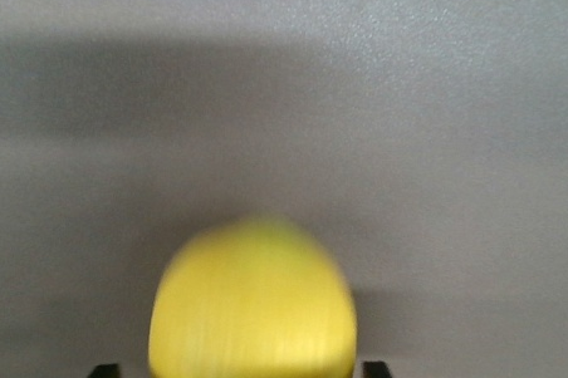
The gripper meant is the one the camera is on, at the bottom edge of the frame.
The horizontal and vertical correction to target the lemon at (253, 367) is 0.01 m to the right and 0.02 m up.
